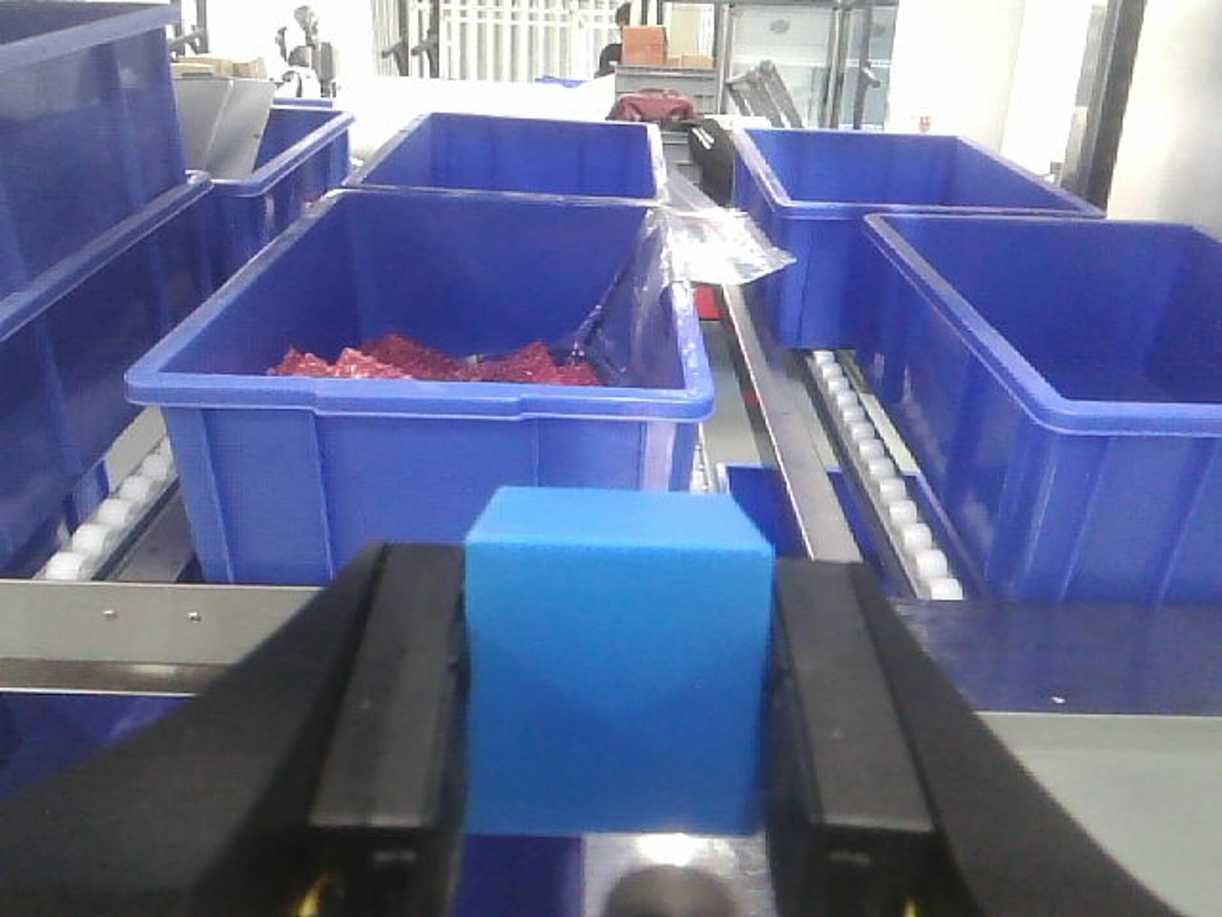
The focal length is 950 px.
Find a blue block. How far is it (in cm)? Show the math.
Pixel: (615, 660)
Endpoints: (619, 491), (619, 830)
Span in the image = 830 − 491 = 339 px
Real span ≈ 3.9 cm
Distance from the camera = focal length × real span / span in the image = 950 × 3.9 / 339 = 10.9 cm
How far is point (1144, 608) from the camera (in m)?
0.619
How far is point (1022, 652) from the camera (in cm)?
56.0
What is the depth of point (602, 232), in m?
0.987
